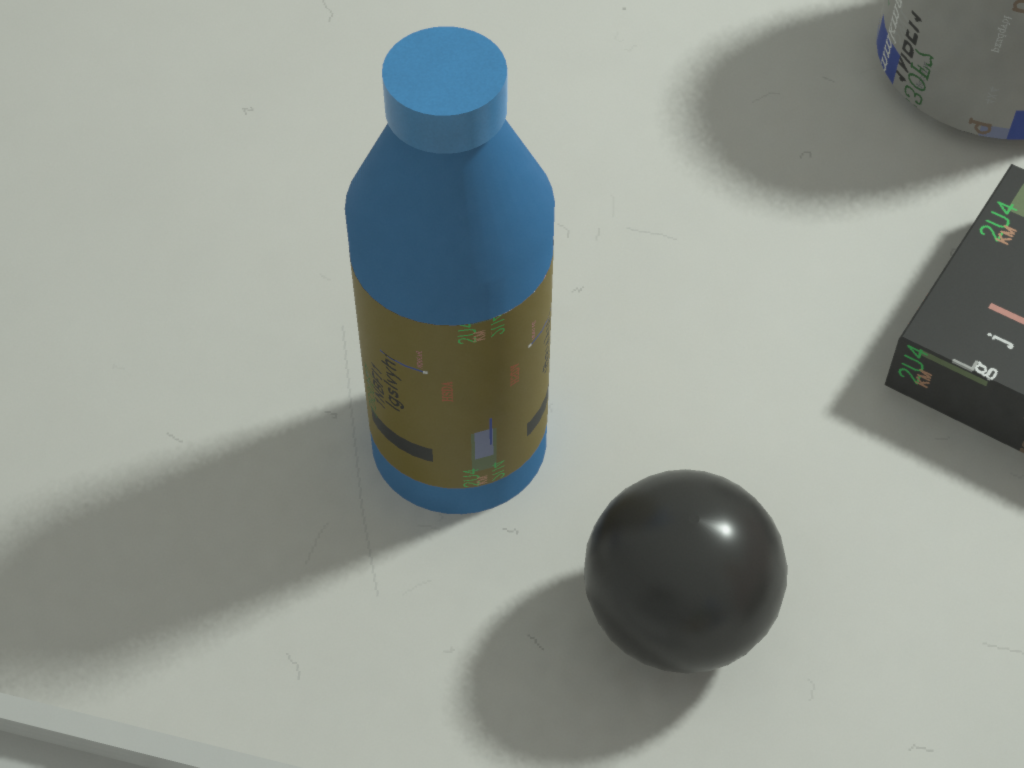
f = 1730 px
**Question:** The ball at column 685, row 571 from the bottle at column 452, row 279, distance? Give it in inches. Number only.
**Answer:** 3.9

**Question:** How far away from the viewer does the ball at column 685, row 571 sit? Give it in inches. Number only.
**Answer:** 18.0

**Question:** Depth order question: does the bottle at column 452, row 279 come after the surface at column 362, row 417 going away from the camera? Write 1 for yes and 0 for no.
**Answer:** 0

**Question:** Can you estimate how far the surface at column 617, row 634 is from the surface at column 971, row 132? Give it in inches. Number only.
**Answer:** 9.8

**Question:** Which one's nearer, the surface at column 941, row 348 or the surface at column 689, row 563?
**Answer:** surface at column 689, row 563

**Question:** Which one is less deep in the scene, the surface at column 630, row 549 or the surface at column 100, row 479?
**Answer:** surface at column 630, row 549

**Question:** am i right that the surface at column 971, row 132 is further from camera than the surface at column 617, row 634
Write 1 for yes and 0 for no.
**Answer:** 1

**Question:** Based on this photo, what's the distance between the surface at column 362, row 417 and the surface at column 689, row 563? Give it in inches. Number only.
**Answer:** 5.4

